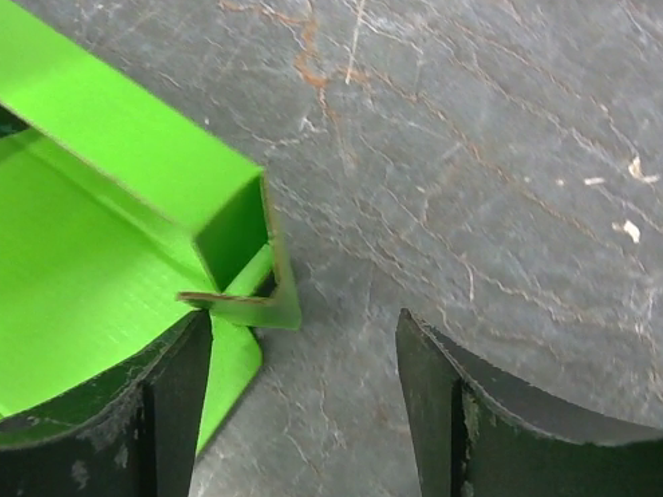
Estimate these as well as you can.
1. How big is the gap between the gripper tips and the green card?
The separation between the fingertips and the green card measures 105 mm.
